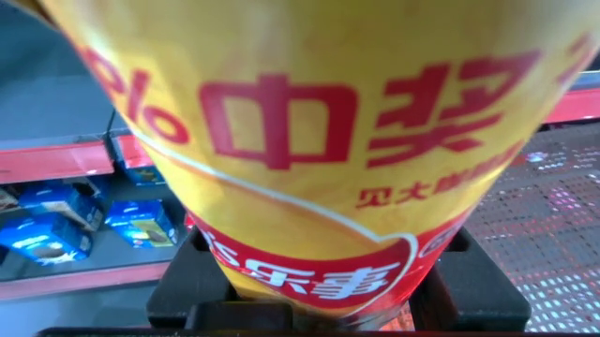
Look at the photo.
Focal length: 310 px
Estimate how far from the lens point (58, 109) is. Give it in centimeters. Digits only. 39.0
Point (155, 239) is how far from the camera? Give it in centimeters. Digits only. 68.1
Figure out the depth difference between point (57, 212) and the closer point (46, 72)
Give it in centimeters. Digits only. 19.3
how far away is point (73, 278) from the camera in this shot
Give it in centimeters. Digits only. 69.0
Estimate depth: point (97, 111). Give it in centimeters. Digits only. 38.6
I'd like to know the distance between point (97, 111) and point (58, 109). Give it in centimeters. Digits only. 5.4
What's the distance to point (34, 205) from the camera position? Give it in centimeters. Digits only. 61.8
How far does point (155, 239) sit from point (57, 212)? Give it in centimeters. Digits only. 19.5
